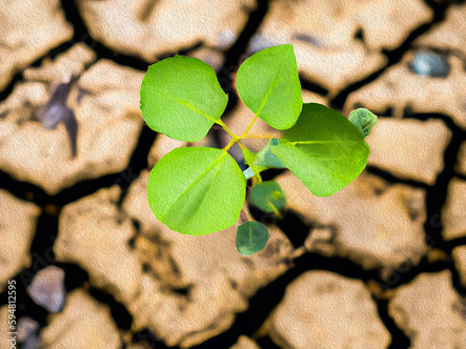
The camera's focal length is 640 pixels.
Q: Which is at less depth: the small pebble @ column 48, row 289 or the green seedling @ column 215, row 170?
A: The green seedling
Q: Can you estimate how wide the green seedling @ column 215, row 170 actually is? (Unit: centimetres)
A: ~6.9cm
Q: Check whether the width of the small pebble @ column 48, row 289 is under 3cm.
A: Yes
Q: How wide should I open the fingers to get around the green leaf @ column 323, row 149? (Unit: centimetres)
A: ~2.6cm
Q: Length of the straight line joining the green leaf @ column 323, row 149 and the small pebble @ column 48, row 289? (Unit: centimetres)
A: ~12.8cm
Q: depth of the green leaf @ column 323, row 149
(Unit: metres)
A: ~0.206m
